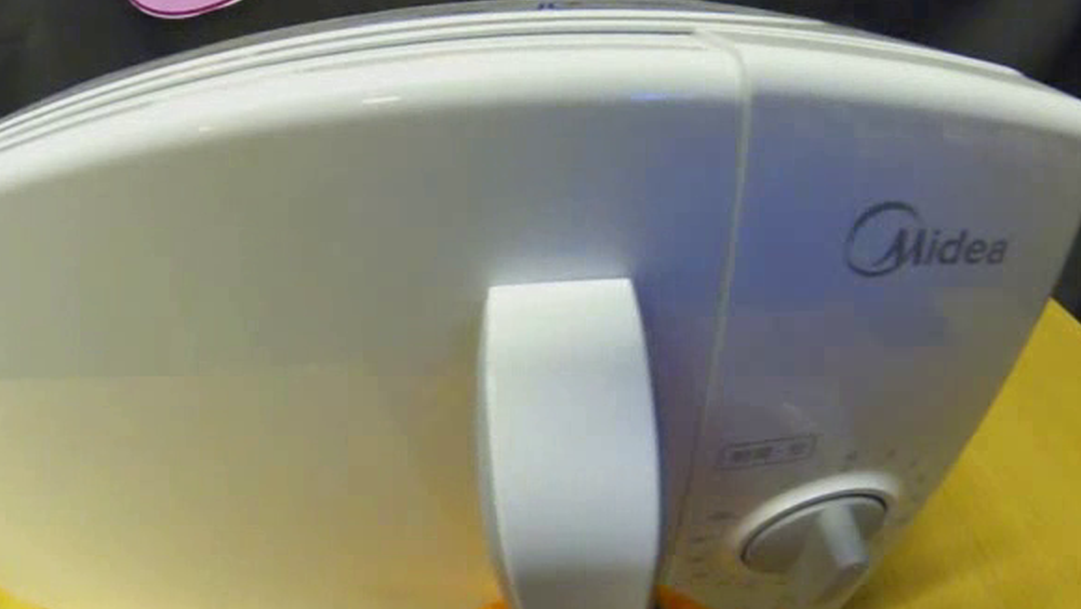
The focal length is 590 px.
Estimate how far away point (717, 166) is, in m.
0.067
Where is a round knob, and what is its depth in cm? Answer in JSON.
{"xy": [819, 531], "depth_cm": 11.5}
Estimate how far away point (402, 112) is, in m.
0.061
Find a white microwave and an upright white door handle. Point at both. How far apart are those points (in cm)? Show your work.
White microwave: at (289, 351), depth ≈ 8.2 cm
Upright white door handle: at (564, 462), depth ≈ 6.7 cm
Offset across the image ≈ 4.5 cm
Depth offset = 8.2 − 6.7 = 1.5 cm
Straight-line distance = √(offset across the image² + depth offset²) = √(4.5² + 1.5²) = 4.7 cm
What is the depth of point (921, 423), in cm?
10.3
